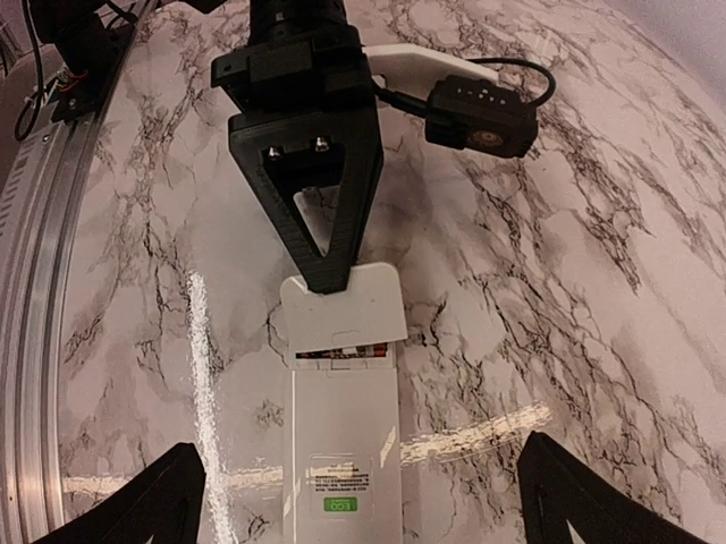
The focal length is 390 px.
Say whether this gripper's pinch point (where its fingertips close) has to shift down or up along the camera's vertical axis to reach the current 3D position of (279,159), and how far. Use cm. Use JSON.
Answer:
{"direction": "up", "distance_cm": 10.0}

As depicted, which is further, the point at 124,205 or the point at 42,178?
the point at 42,178

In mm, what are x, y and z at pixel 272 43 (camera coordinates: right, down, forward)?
(-34, -93, 141)

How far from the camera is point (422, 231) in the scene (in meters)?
0.24

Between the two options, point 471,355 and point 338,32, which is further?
point 471,355

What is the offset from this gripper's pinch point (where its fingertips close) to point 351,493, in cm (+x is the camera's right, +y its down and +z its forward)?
(-0.4, 4.9, 6.2)

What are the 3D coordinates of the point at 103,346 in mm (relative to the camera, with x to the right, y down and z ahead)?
(-158, 48, 209)

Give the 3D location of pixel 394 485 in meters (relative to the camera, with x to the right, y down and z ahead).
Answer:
(0.018, 0.097, 0.157)

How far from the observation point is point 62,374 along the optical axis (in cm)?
20.0

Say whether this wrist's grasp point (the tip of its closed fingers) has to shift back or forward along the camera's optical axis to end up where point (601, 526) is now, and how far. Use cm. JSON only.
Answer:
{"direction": "back", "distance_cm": 4.1}

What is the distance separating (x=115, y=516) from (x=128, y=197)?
0.865 feet

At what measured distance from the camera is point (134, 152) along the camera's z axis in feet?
0.94

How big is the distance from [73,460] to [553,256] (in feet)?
1.07

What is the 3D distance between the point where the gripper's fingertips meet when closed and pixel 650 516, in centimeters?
7.1

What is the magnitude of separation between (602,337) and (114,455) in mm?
296

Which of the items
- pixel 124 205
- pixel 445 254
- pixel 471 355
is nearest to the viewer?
pixel 471 355

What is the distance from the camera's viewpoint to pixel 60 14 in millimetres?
259

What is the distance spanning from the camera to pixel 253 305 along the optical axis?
219mm

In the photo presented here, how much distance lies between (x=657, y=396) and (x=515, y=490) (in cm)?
10.9

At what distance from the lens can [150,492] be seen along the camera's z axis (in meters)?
0.07

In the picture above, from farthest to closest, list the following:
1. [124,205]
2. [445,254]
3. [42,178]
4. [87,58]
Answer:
[87,58] → [42,178] → [124,205] → [445,254]

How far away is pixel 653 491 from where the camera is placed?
0.15m

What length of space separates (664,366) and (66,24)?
0.60 meters

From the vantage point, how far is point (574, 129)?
0.914 ft

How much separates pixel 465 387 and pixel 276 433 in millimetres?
101

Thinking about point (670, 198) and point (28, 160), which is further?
point (28, 160)

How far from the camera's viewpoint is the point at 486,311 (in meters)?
0.21
